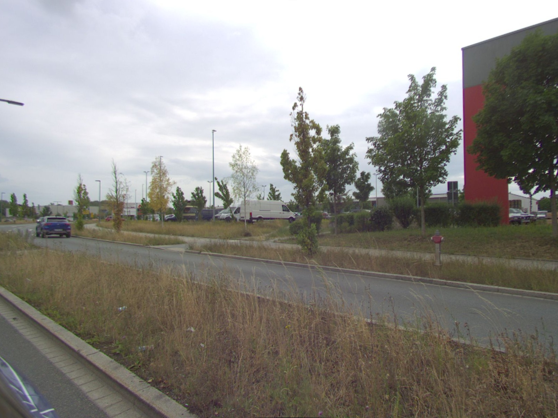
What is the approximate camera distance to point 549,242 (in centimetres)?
1281

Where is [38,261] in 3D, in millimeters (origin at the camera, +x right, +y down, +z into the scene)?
(-6031, 1272, 9053)

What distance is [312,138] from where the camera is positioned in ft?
40.8

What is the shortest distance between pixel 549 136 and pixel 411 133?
5009 mm

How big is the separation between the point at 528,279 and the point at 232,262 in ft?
28.4

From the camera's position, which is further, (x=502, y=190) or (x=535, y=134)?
(x=502, y=190)

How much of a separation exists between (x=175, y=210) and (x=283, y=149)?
127 feet

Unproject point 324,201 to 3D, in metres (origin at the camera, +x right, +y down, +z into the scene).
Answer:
(1.69, -0.27, 12.93)

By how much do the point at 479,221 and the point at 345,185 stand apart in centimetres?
810

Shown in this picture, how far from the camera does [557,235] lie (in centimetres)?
1307

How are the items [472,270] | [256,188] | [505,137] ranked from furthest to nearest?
[256,188] > [505,137] > [472,270]

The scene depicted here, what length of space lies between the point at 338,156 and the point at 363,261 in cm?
994

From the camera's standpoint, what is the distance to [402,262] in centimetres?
1022

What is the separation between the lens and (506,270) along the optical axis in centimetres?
842

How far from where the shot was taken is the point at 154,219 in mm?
59859

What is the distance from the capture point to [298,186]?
1269cm

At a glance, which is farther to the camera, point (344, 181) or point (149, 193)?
point (149, 193)

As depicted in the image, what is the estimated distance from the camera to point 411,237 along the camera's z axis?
16.7 meters

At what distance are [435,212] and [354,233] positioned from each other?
513 cm

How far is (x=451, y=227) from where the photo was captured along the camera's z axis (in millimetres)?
19301

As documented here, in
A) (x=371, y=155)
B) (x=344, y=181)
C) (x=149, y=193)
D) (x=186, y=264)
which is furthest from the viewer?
(x=149, y=193)

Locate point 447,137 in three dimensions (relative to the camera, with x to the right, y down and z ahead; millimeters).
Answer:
(7935, -3262, 16044)

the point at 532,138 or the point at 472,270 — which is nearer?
the point at 472,270
